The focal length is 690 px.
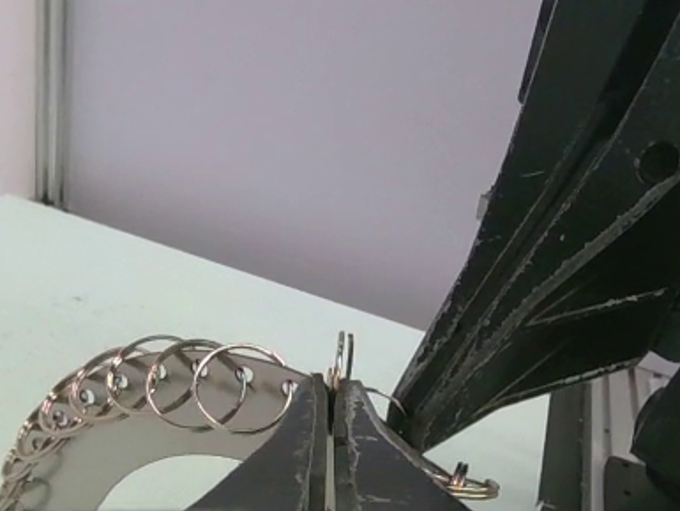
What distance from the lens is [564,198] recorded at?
152mm

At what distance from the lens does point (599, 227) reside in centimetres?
14.6

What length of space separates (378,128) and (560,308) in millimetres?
643

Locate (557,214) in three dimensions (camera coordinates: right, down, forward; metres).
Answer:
(0.047, -0.009, 0.151)

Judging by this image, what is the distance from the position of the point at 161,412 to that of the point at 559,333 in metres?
0.102

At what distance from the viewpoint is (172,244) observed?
0.920 meters

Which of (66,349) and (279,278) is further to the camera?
(279,278)

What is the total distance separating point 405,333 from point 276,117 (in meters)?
0.295

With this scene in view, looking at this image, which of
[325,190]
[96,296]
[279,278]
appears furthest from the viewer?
[279,278]

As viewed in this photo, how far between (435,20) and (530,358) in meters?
0.624

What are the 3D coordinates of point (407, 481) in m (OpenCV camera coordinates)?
(0.009, 0.029, 0.087)

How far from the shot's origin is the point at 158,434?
6.35 inches

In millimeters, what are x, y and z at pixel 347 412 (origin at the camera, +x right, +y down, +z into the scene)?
(1, 27, 117)

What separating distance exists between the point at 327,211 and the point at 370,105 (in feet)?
0.443

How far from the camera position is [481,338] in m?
0.150

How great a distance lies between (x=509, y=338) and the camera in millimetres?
154

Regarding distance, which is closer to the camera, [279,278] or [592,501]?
[592,501]

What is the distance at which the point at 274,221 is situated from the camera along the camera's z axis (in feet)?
2.828

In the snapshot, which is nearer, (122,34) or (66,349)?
(66,349)

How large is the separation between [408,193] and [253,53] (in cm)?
23.9

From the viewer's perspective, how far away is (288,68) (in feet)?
2.619

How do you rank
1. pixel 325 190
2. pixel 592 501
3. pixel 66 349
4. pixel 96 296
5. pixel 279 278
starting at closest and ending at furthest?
pixel 592 501 < pixel 66 349 < pixel 96 296 < pixel 325 190 < pixel 279 278

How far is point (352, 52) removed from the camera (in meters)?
0.770
